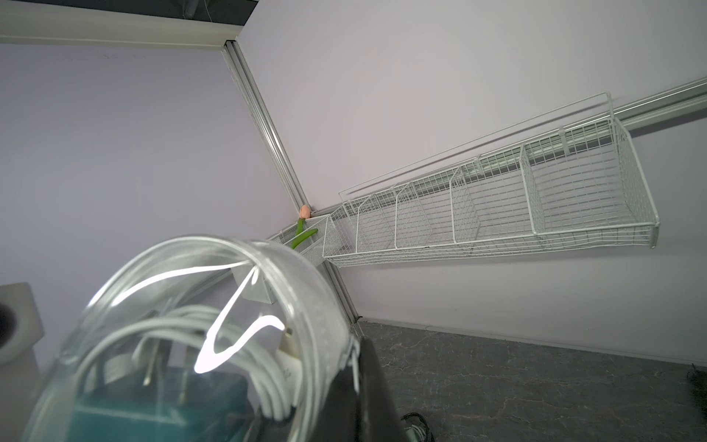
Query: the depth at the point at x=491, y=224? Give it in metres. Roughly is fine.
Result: 0.51 metres
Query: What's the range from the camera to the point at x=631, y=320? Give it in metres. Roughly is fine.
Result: 0.43 metres
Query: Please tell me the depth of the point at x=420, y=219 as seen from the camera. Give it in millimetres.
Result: 609 millimetres
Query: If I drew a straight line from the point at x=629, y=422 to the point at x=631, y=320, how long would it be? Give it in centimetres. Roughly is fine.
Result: 15 centimetres
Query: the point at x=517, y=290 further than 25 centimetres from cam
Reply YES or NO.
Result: YES
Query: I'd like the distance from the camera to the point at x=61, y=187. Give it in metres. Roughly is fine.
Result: 0.48 metres
